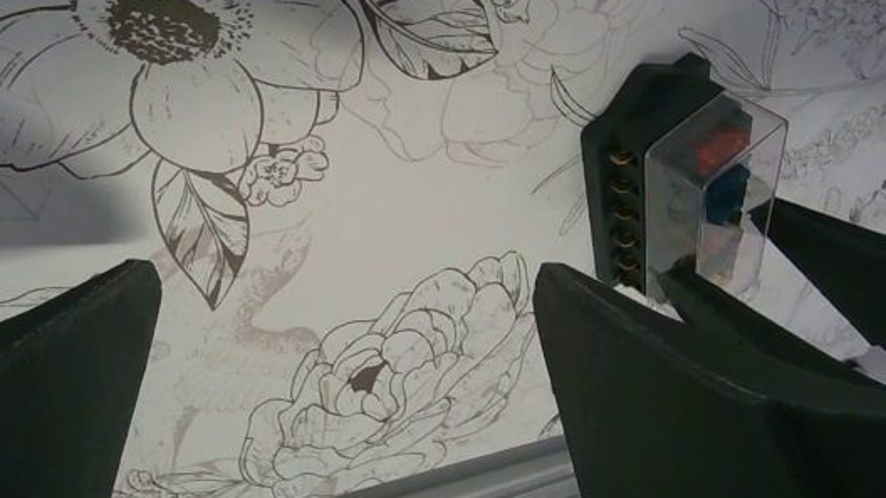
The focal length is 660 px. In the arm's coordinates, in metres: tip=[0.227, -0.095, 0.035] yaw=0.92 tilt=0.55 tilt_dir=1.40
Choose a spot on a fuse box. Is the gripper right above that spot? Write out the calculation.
Fuse box: at (693, 185)
Where the gripper would land: (266, 199)
Error right in the picture ~ 0.128 m
Error up in the picture ~ -0.016 m, ignoring height (the point only appears above the landing spot because of the viewpoint)
Picture right, in the arm's axes = (cos(yaw), sin(yaw)) = (cos(0.92), sin(0.92)) = (0.606, 0.796)
Picture up, in the arm's axes = (-sin(yaw), cos(yaw)) = (-0.796, 0.606)
Move = error right * picture right + error up * picture up = 0.128 * (0.606, 0.796) + (-0.016) * (-0.796, 0.606) = (0.090, 0.092) m
Target = tip + move = (0.227, -0.095) + (0.090, 0.092) = (0.317, -0.003) m
Length of the move = sqrt(0.090**2 + 0.092**2) = 0.129 m
Lined up (within 0.02 m)? 0.129 >= 0.02, so no
